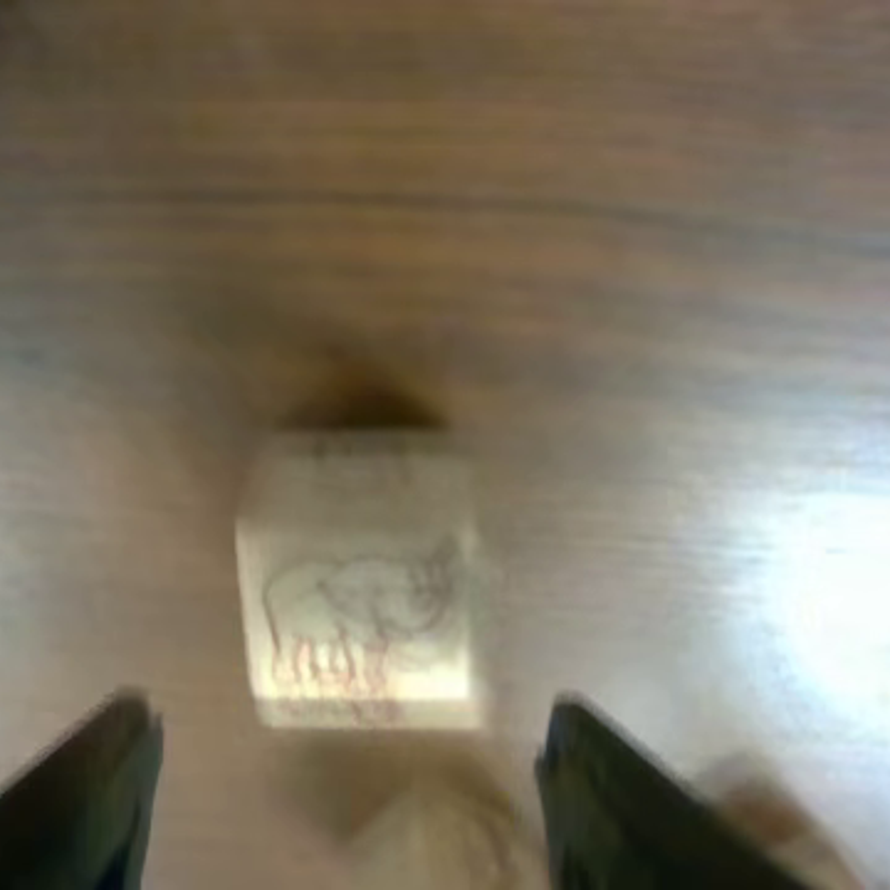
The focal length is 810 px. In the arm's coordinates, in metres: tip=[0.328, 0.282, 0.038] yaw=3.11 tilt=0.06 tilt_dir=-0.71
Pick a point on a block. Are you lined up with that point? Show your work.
Block: pixel (359, 552)
Spot straight below the gripper: (348, 651)
Error right in the image ~ 0.002 m
Error up in the image ~ 0.013 m
Image right, in the arm's axes = (cos(yaw), sin(yaw)) = (cos(3.11), sin(3.11)) = (-1.000, 0.032)
Image up, in the arm's axes = (-sin(yaw), cos(yaw)) = (-0.032, -1.000)
Move = error right * image right + error up * image up = 0.002 * (-1.000, 0.032) + 0.013 * (-0.032, -1.000) = (-0.002, -0.013) m
New position = tip + move = (0.328, 0.282) + (-0.002, -0.013) = (0.326, 0.269) m
Length of the move = sqrt((-0.002)**2 + (-0.013)**2) = 0.013 m
Lined up (within 0.02 m)? 0.013 < 0.02, so yes
